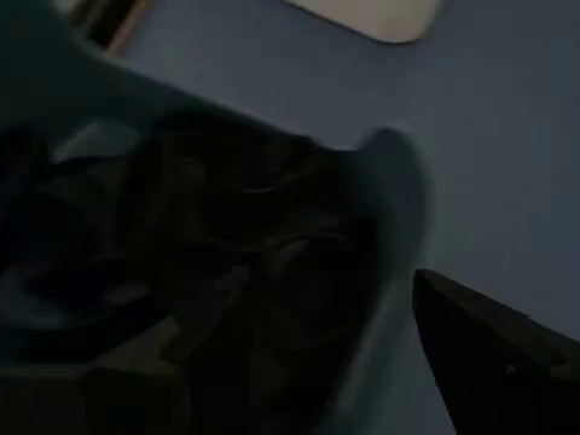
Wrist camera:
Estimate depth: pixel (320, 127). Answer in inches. Pixel (320, 127) sits about 8.8 in away.
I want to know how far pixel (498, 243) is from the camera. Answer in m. It's 0.198 m away.
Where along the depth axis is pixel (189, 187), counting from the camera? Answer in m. 0.157 m or so.
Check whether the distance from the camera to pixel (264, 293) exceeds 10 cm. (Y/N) Y
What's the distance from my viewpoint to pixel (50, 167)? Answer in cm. Pixel (50, 167) sits about 19.2 cm away.
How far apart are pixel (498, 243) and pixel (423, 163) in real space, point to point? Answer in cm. Looks like 10.0 cm.
